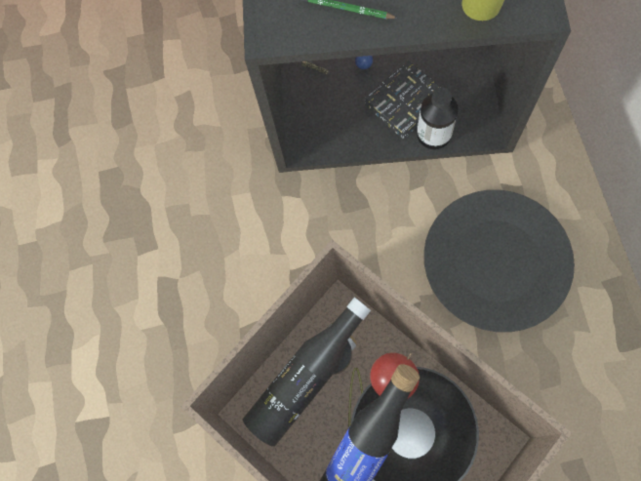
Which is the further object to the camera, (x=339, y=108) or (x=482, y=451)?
(x=339, y=108)

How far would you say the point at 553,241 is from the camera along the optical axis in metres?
1.04

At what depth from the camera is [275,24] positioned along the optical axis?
821 millimetres

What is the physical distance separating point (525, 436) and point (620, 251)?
0.34 meters

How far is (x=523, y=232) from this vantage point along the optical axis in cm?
105.3

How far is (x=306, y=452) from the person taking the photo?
0.97 meters

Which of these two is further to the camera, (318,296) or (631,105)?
(631,105)

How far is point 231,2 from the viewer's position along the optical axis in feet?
4.09

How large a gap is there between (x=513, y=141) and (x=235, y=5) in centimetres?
59.3

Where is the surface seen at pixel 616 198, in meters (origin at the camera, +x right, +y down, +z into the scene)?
(0.609, -0.087, 1.299)

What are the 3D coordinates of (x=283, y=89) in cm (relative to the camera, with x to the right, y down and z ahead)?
(-6.7, -27.2, 115.9)

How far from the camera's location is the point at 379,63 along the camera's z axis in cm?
116.4

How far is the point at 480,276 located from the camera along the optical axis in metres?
1.03

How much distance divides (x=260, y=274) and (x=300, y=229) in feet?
0.33

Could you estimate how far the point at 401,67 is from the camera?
113.0 centimetres

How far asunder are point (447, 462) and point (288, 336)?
12.14 inches
